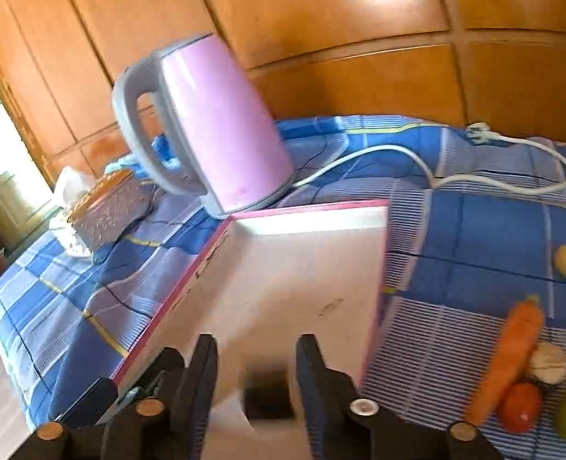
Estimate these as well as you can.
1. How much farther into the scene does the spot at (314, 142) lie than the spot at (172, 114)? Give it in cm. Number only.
18.0
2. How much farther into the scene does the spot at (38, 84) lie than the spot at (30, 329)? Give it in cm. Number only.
47.1
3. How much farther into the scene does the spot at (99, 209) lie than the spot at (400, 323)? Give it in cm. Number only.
27.0
